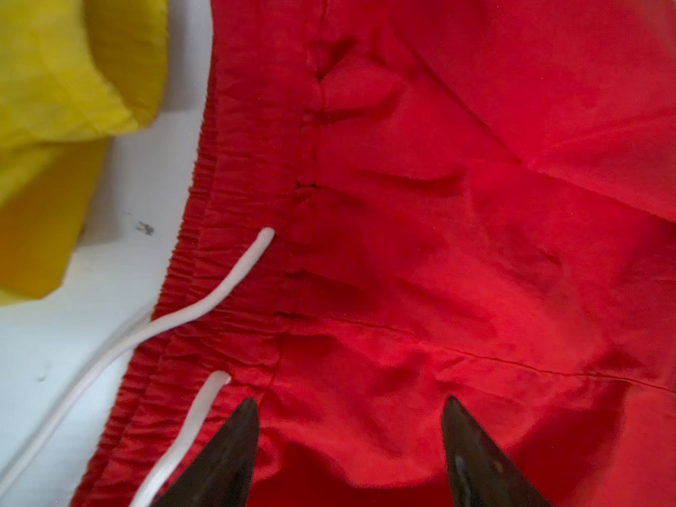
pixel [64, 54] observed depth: 8.7 centimetres
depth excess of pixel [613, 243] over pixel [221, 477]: 10.1 centimetres
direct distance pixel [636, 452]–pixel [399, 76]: 24.4 centimetres
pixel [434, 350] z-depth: 14.4 centimetres
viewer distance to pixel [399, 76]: 13.6 centimetres
